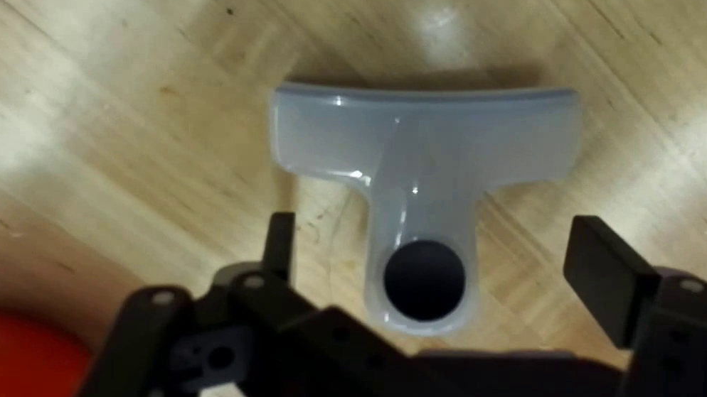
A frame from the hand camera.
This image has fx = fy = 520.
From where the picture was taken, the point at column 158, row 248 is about 18 cm away.
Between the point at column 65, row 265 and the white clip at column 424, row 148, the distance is 13 cm.
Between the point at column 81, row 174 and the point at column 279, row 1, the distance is 9 cm.
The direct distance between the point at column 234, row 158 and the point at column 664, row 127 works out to 14 cm.
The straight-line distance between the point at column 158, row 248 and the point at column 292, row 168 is 6 cm.
